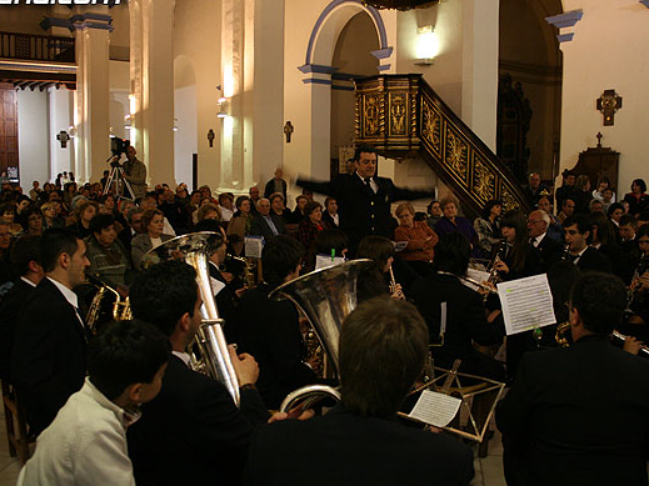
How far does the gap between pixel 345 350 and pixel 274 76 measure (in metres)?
9.25

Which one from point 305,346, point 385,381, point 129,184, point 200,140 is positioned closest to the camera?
point 385,381

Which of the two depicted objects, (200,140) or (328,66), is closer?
(328,66)

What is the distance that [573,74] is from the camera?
12597 millimetres

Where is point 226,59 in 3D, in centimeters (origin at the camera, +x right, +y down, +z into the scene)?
(-152, -286, 1064)

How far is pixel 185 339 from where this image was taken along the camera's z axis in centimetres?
216

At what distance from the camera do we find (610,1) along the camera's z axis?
11.9m

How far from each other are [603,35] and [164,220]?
9363 millimetres

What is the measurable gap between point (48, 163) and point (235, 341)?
836 inches

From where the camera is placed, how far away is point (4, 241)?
206 inches

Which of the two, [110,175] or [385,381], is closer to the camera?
[385,381]

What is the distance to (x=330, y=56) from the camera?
16035mm

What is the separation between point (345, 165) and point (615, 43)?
673 cm

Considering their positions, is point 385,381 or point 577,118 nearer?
point 385,381

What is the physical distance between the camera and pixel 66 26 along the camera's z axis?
69.6 ft

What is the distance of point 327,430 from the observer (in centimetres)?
139

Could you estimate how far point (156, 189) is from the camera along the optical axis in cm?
1118

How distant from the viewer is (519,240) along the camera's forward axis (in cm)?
493

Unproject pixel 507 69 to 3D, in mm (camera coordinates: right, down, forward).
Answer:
(4729, -4502, 17579)

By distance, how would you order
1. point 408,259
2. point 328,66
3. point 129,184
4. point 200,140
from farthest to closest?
point 200,140 → point 328,66 → point 129,184 → point 408,259

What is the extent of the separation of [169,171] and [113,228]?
7.64 metres

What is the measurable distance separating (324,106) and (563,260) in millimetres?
12251

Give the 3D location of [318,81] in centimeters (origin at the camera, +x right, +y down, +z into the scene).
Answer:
(-15, -379, 1603)
